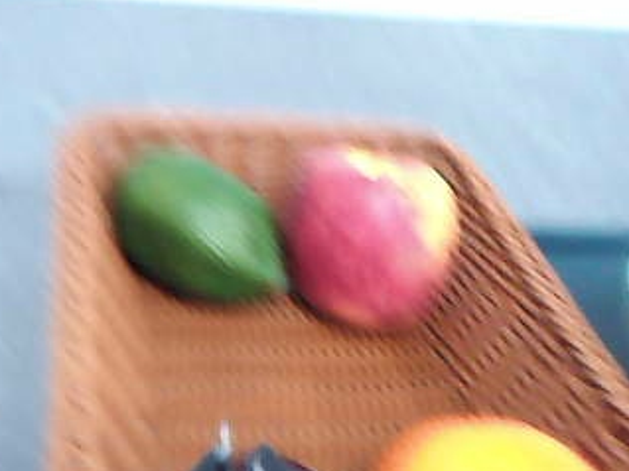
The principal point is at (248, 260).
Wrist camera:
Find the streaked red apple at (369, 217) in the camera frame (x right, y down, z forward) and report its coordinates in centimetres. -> 4.9, -1.7, 35.9
